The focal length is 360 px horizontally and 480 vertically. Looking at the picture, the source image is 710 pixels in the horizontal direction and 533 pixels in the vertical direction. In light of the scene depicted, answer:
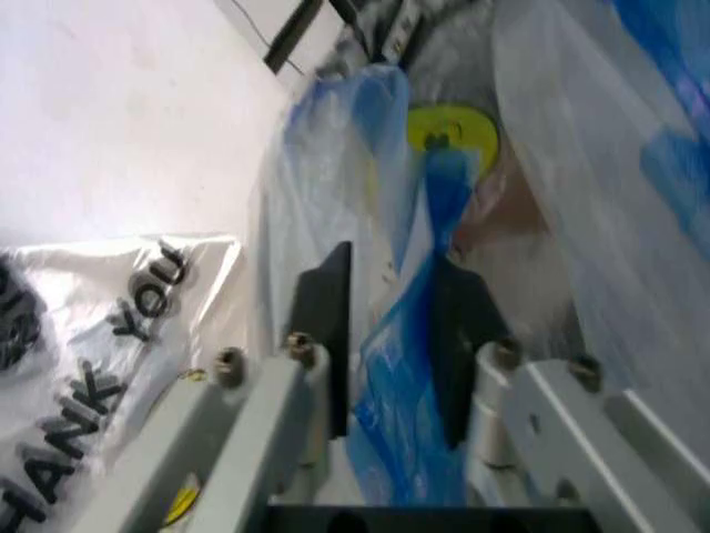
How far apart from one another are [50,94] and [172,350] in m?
0.26

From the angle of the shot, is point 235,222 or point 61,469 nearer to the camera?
point 61,469

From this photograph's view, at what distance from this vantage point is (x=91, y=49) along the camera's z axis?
448 millimetres

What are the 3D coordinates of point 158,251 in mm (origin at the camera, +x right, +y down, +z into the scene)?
(-191, -14, 354)

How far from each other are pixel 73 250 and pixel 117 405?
0.383 ft

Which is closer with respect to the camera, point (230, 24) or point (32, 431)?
point (32, 431)

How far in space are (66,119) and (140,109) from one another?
0.08 metres

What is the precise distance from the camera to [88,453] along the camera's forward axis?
29.5 centimetres

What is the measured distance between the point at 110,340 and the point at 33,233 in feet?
0.38

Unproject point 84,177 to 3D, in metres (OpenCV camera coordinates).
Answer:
(-0.295, -0.077, 0.395)

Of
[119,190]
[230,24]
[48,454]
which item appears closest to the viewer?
[48,454]

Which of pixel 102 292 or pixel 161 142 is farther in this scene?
pixel 161 142

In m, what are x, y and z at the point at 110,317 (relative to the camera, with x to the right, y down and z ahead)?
(-0.229, 0.033, 0.339)

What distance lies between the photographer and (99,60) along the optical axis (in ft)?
1.48

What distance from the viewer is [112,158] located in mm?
421

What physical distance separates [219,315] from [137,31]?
349 millimetres

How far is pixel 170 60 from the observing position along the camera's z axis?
1.709ft

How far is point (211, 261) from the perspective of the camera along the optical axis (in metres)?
0.37

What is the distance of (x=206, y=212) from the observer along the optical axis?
478 mm

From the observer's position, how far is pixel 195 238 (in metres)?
0.37

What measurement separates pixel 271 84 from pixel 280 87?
0.02m

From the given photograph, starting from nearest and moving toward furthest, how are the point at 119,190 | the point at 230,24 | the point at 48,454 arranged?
1. the point at 48,454
2. the point at 119,190
3. the point at 230,24

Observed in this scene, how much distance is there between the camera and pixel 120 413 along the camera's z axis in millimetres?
319
